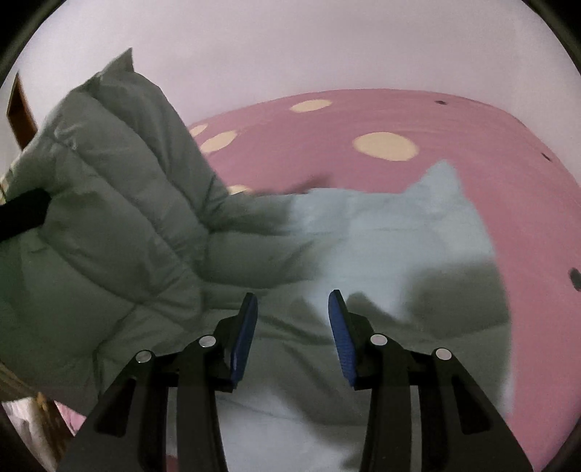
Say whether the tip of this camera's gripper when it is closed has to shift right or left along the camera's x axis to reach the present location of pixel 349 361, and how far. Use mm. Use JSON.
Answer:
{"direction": "right", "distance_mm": 20}

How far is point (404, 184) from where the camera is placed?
0.923 feet

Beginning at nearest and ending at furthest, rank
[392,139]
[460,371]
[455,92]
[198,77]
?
[460,371] < [392,139] < [455,92] < [198,77]

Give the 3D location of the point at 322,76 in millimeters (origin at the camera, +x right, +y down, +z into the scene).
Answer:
(92, -501, 531)

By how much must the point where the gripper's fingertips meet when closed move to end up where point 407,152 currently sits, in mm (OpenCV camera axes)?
(199, -191, 196)

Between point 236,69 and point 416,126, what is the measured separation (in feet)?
1.84

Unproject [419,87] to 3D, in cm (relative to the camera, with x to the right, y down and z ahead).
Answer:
(39.6, -48.1, 48.4)

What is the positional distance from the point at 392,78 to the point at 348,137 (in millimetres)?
364

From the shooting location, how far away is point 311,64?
1.654ft

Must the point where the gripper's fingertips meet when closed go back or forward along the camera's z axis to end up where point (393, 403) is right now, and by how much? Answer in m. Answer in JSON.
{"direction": "back", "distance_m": 0.084}

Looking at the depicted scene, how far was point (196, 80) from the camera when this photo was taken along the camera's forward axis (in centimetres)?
56.6

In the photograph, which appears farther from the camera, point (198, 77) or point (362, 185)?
point (198, 77)

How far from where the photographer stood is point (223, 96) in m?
0.62

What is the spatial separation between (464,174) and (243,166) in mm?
397

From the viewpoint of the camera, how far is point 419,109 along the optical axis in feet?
1.42

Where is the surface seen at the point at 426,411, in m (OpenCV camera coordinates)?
(0.044, 0.055, 0.047)

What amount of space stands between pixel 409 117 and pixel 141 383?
58.5 centimetres

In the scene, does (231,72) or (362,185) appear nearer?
(362,185)

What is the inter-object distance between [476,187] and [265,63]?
64.7 centimetres

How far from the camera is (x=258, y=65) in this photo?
20.61 inches

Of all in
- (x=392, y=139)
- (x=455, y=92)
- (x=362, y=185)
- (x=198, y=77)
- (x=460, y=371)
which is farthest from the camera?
(x=198, y=77)

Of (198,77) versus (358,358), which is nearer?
(358,358)

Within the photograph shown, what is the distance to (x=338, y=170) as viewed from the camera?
12.92 inches

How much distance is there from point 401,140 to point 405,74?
14.28 inches

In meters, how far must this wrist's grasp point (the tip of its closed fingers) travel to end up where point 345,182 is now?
0.23

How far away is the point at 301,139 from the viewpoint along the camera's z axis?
1.358ft

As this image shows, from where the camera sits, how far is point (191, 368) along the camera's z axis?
6.0 centimetres
